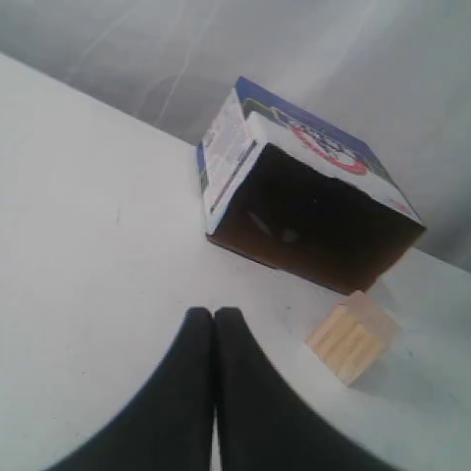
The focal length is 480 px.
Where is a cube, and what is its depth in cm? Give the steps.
Position in the image: (352, 340)
Edges: (324, 365), (380, 309)
Size in pixels = sqrt((380 - 324)^2 + (365 - 309)^2) = 79 px
Real size ≈ 8.3 cm
Distance = focal length * real size / size in pixels = 480 * 8.3 / 79 = 50.4 cm
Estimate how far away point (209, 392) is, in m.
0.087
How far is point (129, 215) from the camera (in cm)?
51.0
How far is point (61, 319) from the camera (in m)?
0.358
